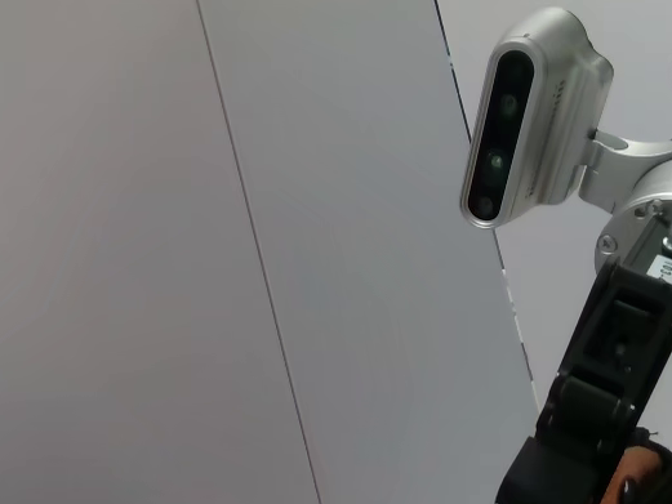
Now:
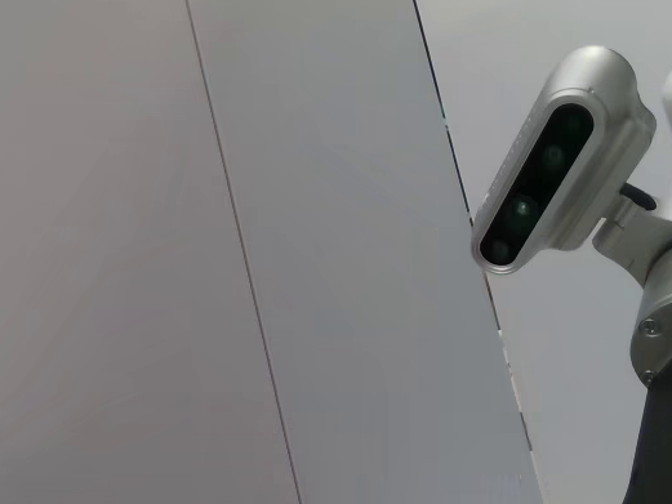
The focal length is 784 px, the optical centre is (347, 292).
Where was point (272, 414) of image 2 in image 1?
[278, 344]
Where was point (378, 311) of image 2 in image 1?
[382, 244]
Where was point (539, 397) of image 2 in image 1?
[543, 331]
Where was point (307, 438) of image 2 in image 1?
[313, 368]
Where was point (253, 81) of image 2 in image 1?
[252, 9]
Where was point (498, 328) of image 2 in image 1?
[502, 262]
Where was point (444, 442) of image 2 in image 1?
[448, 374]
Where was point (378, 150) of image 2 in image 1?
[381, 81]
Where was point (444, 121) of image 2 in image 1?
[448, 53]
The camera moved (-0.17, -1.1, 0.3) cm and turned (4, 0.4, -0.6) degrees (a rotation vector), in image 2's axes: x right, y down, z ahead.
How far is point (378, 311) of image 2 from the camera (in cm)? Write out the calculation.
Same point in image 1: (382, 244)
Lens distortion: small
With the camera's turn undone = (382, 244) rotated by (-4, -0.4, 0.6) degrees = (377, 299)
Parallax in y = 299 − 311 = -12 px
Pixels from centre = 299 − 292 = 7 px
Depth = (focal length × move down − pixels from centre × move ahead) ÷ parallax = (784 × (-1.1) − 7 × 0.3) ÷ (-12) = (-862.4 − 2.1) ÷ (-12) = -864.5 ÷ (-12) = 72.0 cm
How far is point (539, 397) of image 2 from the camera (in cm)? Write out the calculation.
Same point in image 1: (543, 331)
Lens distortion: small
With the camera's turn undone = (543, 331) rotated by (-4, -0.4, 0.6) degrees = (538, 388)
Parallax in y = 388 − 397 = -9 px, too small to triangulate
Depth by eye ≈ 90.6 cm
